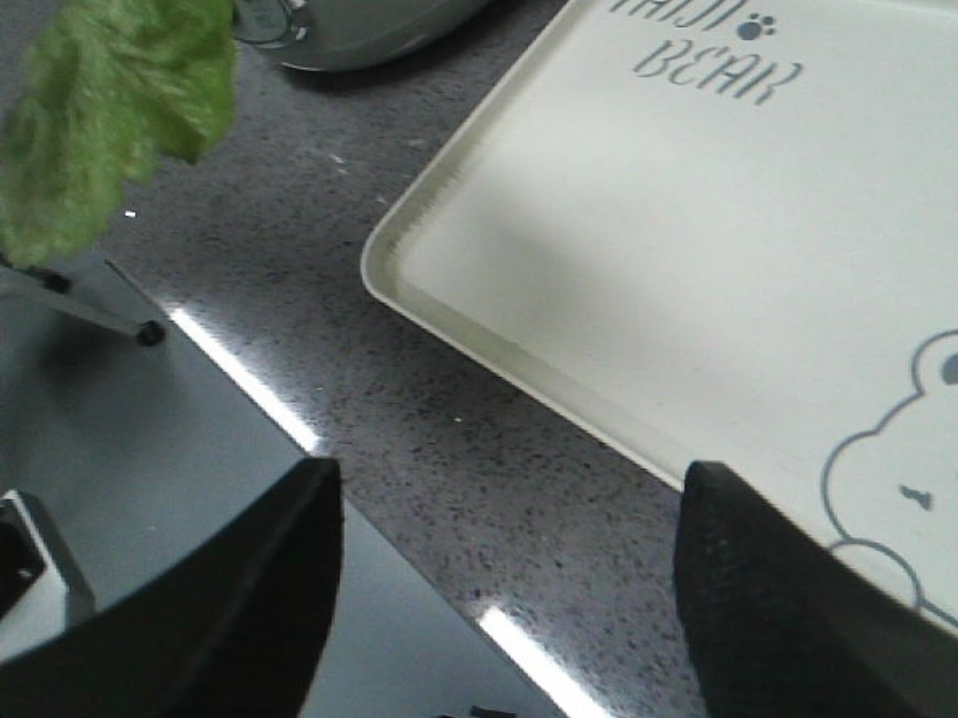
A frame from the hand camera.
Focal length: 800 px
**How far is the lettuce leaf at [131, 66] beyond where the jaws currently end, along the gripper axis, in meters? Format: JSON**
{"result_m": 0.123}

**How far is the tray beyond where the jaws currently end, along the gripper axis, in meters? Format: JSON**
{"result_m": 0.246}

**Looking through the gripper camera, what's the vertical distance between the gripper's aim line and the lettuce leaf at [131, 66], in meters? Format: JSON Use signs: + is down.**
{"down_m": -0.057}

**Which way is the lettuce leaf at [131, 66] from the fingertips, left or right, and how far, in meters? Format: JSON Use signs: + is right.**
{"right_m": -0.101}

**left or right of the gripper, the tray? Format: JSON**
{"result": "right"}

